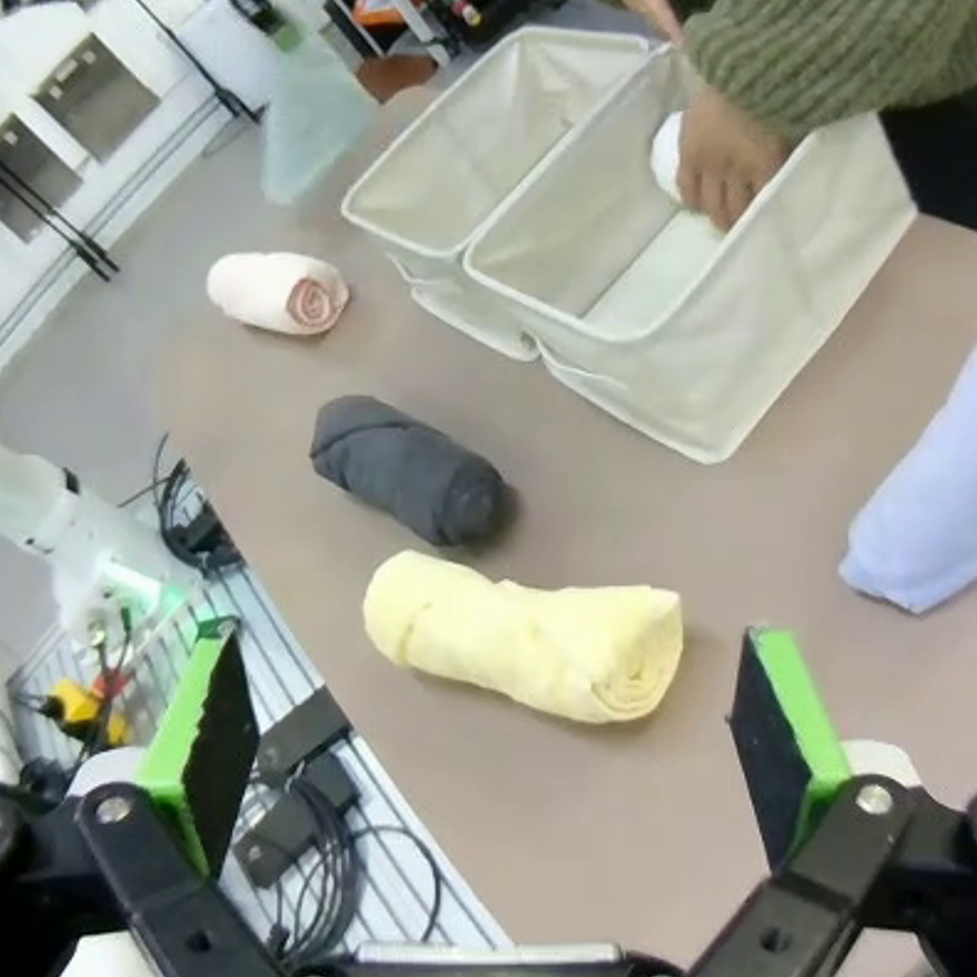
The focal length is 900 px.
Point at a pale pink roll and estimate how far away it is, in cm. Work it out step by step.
Location: (278, 290)
Edges: (271, 331), (283, 253)
Apparent size = √((283 − 271)² + (331 − 253)²) = 79 px
Actual size ≈ 9.0 cm
Depth = focal length × actual size / apparent size = 900 × 9.0 / 79 = 102.5 cm
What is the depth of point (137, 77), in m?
4.011
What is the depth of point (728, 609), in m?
0.556
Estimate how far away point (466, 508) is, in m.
0.658
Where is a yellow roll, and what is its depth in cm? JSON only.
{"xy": [589, 654], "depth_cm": 50.0}
